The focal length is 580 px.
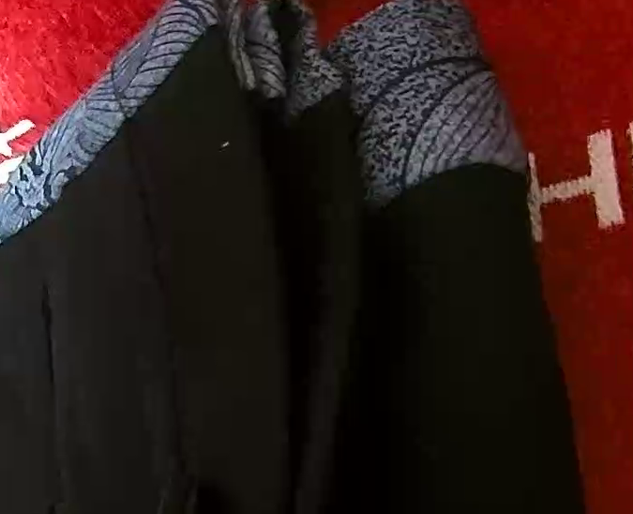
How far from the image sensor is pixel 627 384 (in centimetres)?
11.8

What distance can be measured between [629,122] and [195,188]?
110 millimetres

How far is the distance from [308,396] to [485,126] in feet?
0.231

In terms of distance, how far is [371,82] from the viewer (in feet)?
0.440

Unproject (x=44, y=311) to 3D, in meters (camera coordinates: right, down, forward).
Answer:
(-0.092, 0.017, 0.180)

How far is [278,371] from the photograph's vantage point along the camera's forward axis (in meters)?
0.111

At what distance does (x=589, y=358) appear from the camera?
0.126 metres

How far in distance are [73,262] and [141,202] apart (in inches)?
1.57

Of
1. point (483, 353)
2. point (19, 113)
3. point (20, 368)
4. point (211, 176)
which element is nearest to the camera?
point (483, 353)

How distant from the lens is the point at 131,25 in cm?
22.1

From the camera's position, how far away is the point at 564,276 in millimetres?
135

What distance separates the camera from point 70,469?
0.509 feet

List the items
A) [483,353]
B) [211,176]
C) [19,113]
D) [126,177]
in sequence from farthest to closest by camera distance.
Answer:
[19,113] → [126,177] → [211,176] → [483,353]

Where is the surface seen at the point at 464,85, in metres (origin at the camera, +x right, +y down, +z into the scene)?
(0.035, -0.040, 0.128)

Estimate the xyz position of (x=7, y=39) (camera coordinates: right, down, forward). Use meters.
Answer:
(-0.143, -0.111, 0.236)

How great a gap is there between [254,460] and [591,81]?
0.128m

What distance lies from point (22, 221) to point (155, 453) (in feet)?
0.398

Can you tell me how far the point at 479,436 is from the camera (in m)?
0.102

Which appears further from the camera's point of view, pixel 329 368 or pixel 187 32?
pixel 187 32

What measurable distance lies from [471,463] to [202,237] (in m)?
0.075

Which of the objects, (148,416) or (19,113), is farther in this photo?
(19,113)

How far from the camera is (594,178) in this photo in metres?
0.134

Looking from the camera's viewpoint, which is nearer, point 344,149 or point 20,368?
point 344,149
